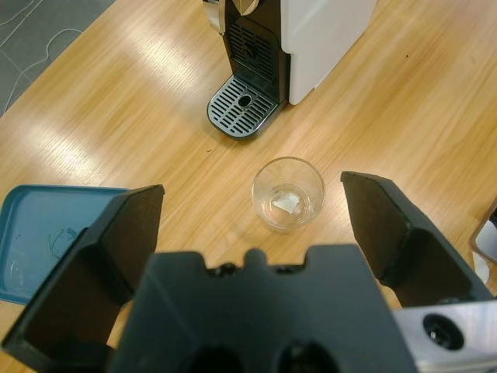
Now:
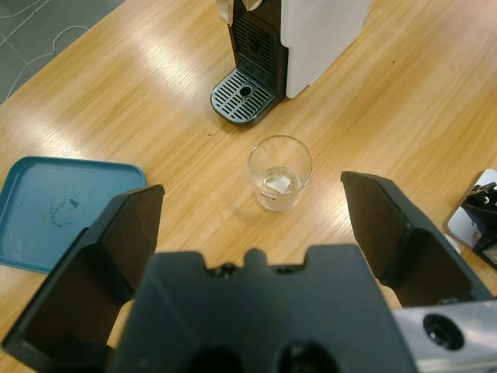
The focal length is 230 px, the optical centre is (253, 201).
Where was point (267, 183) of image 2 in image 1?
[273, 201]
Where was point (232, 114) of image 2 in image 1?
[231, 128]
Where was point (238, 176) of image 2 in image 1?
[241, 194]
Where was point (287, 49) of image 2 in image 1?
[289, 55]
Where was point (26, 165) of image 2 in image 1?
[21, 193]
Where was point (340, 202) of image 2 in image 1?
hidden
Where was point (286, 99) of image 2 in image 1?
[290, 106]
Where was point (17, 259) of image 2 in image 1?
[20, 293]
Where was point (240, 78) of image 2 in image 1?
[238, 87]
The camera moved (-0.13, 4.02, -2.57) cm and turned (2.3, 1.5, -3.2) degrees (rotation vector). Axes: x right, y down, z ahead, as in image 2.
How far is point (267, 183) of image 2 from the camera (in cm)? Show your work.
In image 1: (273, 201)
Lens distortion: small
Corrected for the turn = (273, 201) rotated by (-2.3, -1.5, 3.2) degrees = (267, 211)
Shift in y = 211 − 183 = 28 px
Pixels from centre = 211 − 201 = 10 px
Depth = (focal length × move down − pixels from centre × move ahead) / shift = (230 × 4.02 − 10 × (-2.57)) / 28 = (924.6 − (-25.7)) / 28 = 950.3 / 28 = 33.9 cm
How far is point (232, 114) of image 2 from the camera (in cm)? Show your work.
In image 1: (231, 128)
Lens distortion: small
Corrected for the turn = (231, 128) rotated by (-2.3, -1.5, 3.2) degrees = (229, 137)
Shift in y = 137 − 114 = 23 px
Pixels from centre = 137 − 201 = -64 px
Depth = (focal length × move down − pixels from centre × move ahead) / shift = (230 × 4.02 − (-64) × (-2.57)) / 23 = (924.6 − 164.48) / 23 = 760.12 / 23 = 33.0 cm
